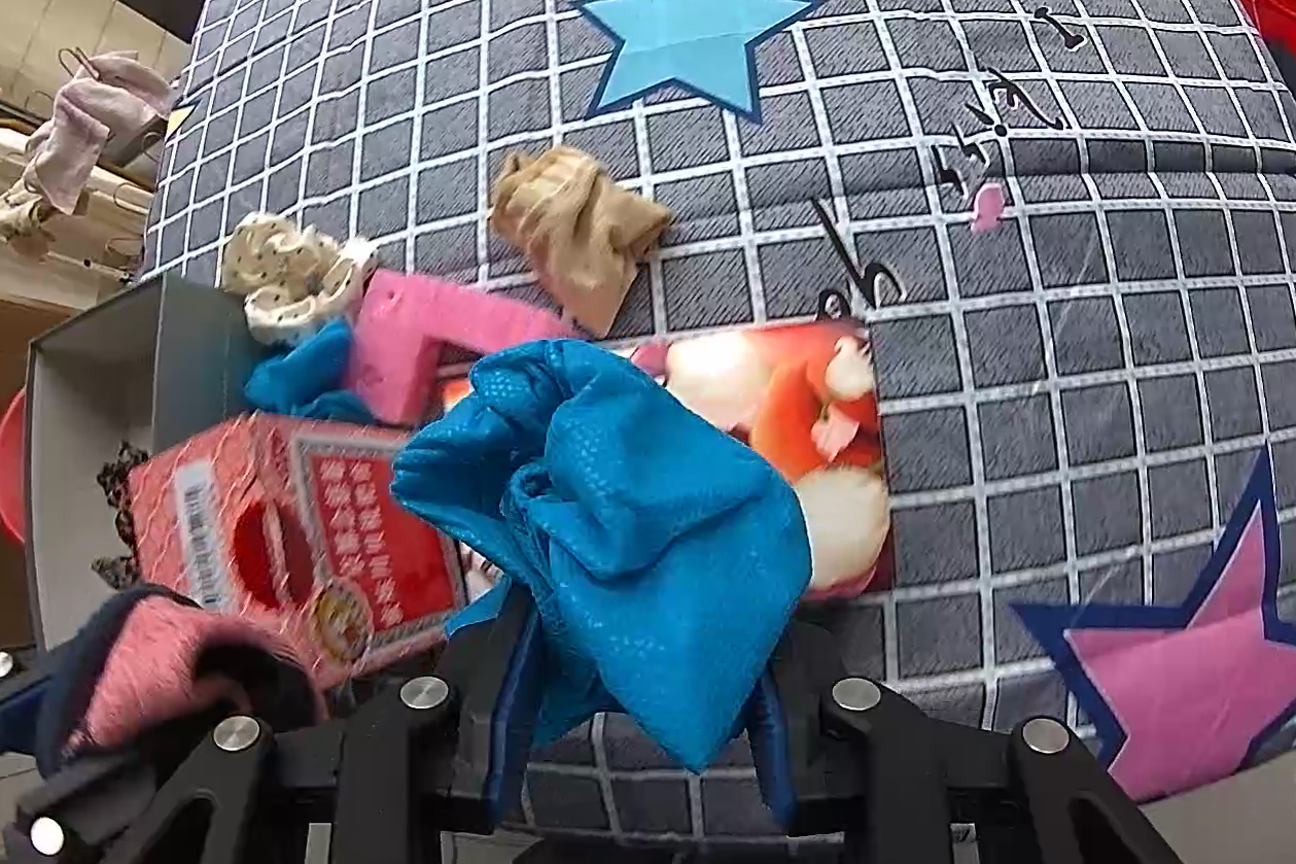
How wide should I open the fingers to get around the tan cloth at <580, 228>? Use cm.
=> 6.8 cm.
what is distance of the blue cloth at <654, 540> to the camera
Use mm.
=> 86 mm.
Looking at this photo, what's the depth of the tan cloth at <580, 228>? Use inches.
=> 9.6 in.
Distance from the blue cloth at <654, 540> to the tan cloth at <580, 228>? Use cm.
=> 18.3 cm.
